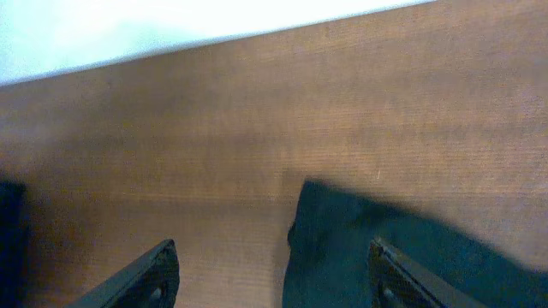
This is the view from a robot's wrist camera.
The lateral offset of the dark cloth at (15, 253) from the gripper fingertips is 0.221 m to the left.
Seen from the wrist camera, the dark green garment at (341, 218) is offset from the fingertips by 0.041 m to the right.
The vertical component of the dark cloth at (15, 253)'s offset from the gripper axis, in the wrist image, is 0.108 m down.
The remaining forward travel before the fingers are even with the dark green garment at (341, 218) is 0.064 m.
